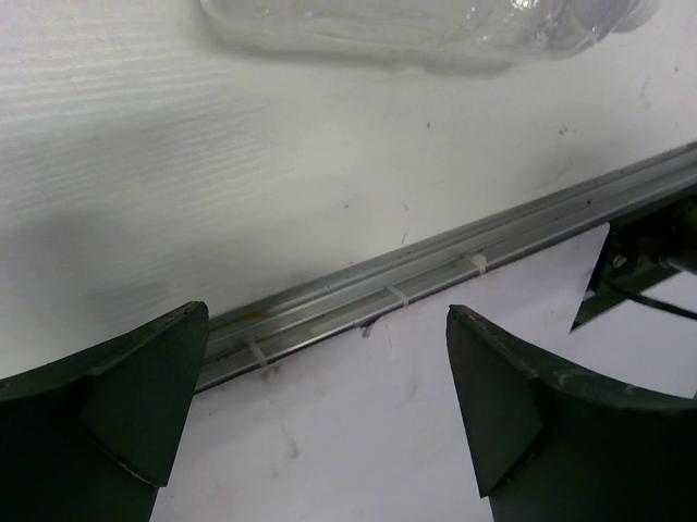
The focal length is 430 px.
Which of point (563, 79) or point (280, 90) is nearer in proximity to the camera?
point (280, 90)

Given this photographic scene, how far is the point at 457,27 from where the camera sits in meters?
0.204

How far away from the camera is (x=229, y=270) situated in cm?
20.4

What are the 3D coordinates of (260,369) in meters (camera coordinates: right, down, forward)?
(-0.044, 0.057, 0.235)

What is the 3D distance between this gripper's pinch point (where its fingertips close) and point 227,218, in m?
0.073

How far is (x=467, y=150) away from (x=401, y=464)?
261 millimetres

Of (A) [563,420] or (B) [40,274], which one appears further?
(B) [40,274]

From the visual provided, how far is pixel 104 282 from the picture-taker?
0.586 feet

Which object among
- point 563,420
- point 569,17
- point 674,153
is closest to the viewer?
point 563,420

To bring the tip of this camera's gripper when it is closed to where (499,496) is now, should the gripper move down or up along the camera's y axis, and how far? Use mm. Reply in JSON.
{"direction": "down", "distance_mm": 38}

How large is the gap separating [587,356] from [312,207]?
0.384m

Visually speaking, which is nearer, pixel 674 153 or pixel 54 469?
pixel 54 469

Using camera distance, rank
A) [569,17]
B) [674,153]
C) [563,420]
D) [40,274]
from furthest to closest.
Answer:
[674,153] > [569,17] > [40,274] > [563,420]

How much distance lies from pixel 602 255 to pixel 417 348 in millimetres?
191

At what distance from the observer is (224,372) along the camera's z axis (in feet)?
0.743

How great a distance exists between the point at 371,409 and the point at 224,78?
0.231 metres

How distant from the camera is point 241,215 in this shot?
0.194 metres

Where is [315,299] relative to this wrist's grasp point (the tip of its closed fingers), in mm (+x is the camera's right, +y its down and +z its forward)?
(-9, 2, 89)

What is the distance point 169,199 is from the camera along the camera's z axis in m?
0.176

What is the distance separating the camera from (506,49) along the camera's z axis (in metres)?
0.223

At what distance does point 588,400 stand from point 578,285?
13.36 inches

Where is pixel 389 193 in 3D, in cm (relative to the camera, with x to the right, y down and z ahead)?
(2.6, -3.9, 22.8)

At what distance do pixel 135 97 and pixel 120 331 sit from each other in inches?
3.98

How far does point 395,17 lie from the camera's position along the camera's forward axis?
18.7cm

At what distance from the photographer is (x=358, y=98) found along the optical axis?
0.643 feet

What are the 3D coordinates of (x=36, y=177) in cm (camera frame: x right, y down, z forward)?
(-10.8, -3.1, 15.1)

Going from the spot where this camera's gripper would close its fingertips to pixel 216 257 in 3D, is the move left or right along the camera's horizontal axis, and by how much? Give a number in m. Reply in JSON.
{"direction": "left", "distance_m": 0.052}
